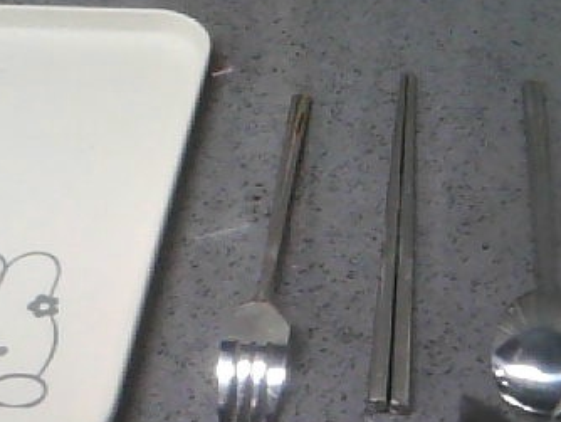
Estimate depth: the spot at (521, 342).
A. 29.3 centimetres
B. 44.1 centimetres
A

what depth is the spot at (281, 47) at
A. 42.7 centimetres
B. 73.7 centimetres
A

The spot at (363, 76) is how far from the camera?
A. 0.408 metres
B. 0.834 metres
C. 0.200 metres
A

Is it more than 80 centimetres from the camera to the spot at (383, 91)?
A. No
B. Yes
A

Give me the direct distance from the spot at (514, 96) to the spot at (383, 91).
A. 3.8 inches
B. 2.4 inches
B

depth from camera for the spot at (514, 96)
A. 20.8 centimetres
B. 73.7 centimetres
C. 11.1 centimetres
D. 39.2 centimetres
D

